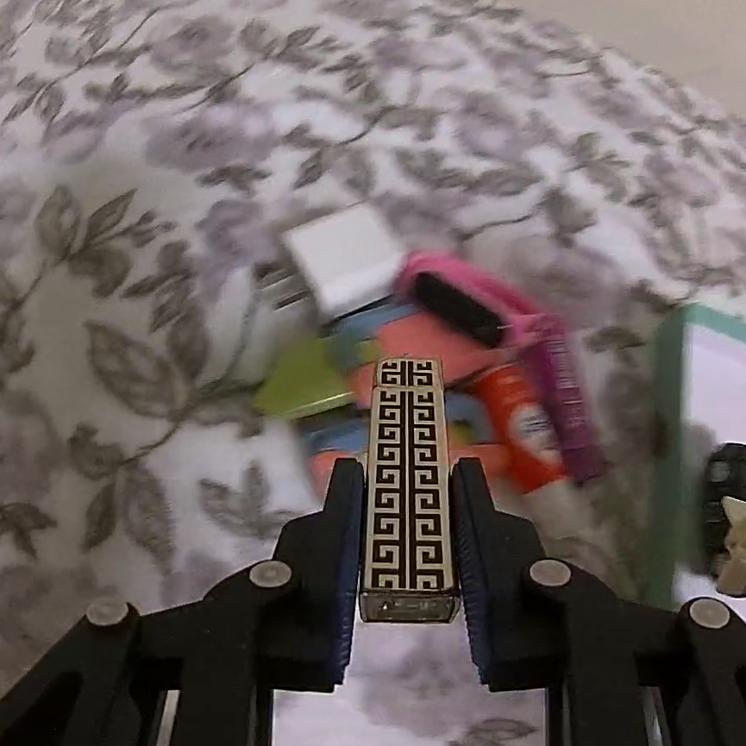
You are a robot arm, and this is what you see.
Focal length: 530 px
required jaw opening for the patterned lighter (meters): 0.02
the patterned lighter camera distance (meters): 0.12
